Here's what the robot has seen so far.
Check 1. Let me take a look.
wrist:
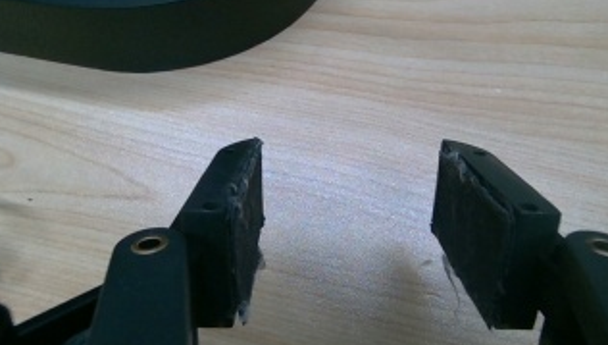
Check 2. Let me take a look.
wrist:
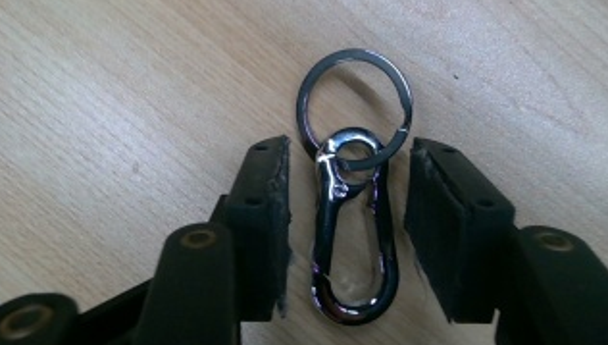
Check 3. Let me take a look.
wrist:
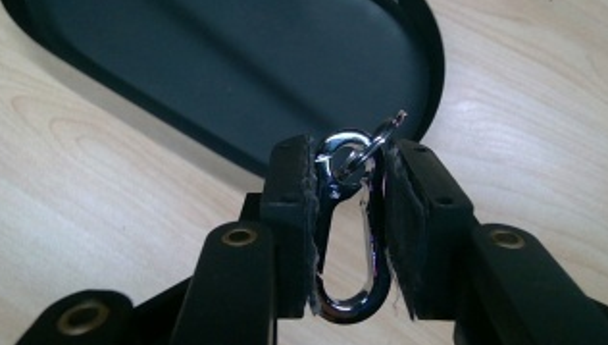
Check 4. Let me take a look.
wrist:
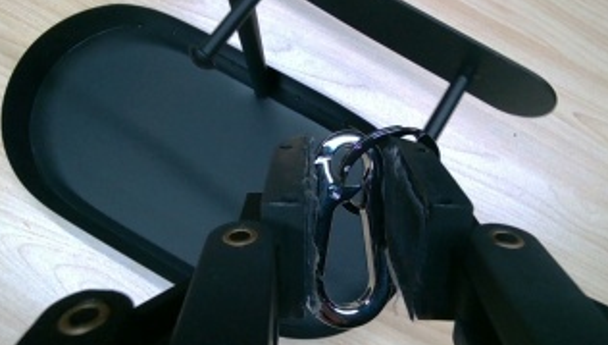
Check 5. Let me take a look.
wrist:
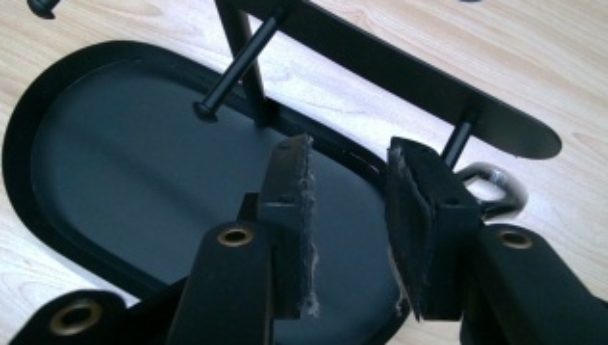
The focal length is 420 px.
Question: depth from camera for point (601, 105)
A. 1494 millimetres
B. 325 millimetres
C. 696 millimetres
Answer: B.

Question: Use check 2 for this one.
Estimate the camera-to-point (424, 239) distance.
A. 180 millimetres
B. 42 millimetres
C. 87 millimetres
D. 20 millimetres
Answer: C.

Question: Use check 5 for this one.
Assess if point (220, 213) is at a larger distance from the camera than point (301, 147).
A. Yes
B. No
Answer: A.

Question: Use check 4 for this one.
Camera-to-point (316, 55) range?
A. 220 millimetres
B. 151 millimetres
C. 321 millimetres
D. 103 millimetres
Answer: C.

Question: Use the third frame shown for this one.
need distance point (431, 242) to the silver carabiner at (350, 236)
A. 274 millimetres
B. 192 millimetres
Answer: B.

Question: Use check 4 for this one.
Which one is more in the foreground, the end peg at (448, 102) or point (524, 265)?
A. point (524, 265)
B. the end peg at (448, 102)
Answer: A.

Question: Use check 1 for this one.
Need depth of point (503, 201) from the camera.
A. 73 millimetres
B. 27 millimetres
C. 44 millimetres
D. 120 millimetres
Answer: A.

